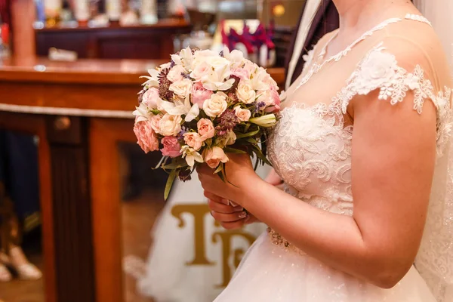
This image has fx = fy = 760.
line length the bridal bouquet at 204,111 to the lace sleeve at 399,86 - 11 inches
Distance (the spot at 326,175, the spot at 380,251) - 6 inches
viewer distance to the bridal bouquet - 45 inches
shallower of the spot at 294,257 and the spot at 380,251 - The spot at 380,251
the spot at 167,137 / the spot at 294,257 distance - 12 inches
